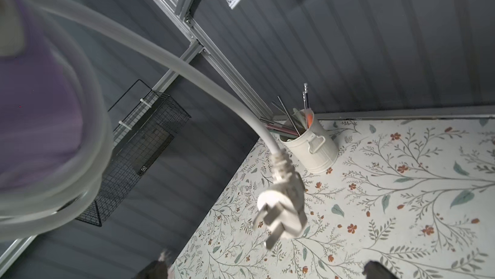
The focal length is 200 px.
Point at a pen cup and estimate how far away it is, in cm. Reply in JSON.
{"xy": [313, 147], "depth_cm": 43.5}
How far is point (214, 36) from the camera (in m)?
0.69
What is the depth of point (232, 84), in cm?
79.4
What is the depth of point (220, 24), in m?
0.61
